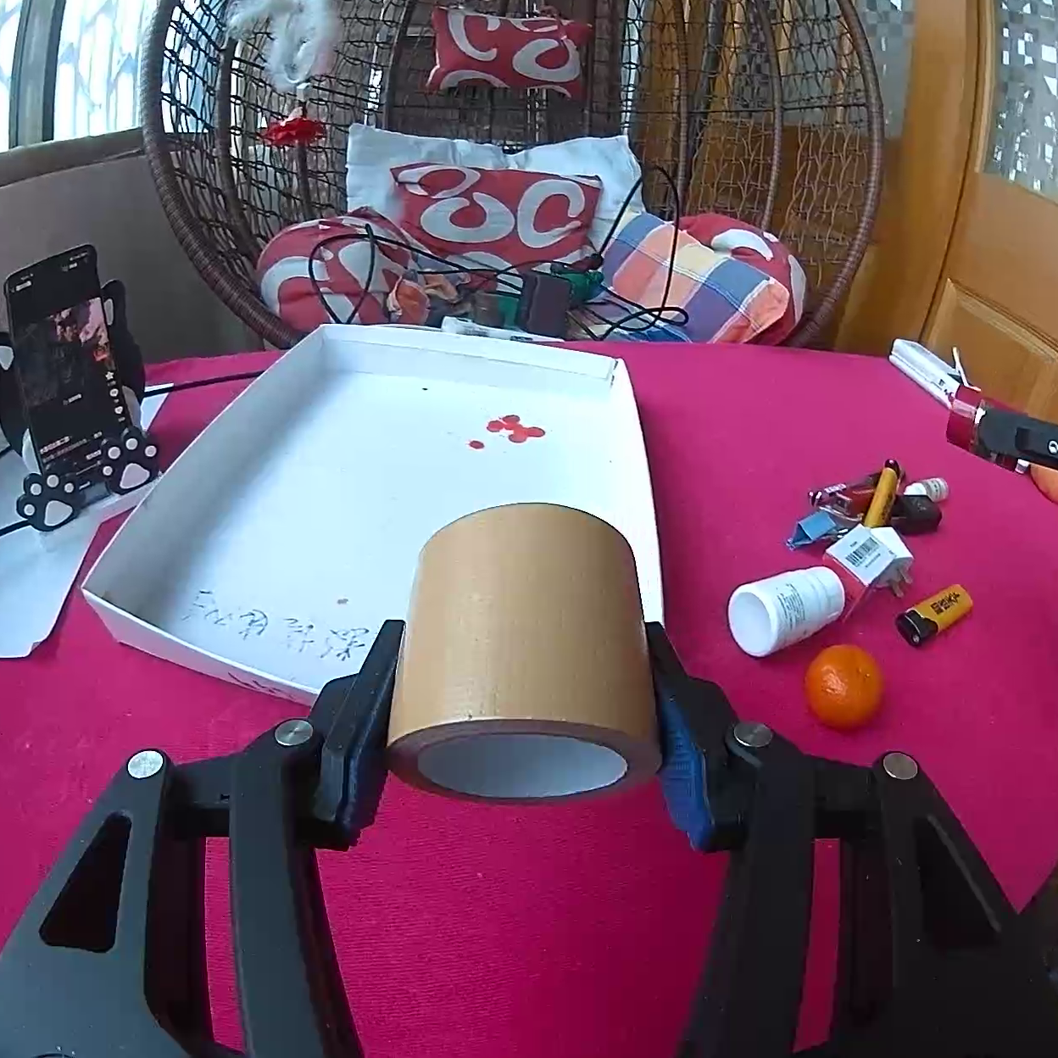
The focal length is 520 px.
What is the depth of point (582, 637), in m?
0.086
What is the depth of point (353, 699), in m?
0.084
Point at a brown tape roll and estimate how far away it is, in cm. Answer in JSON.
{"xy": [524, 684], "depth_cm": 7.8}
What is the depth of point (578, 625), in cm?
8.7
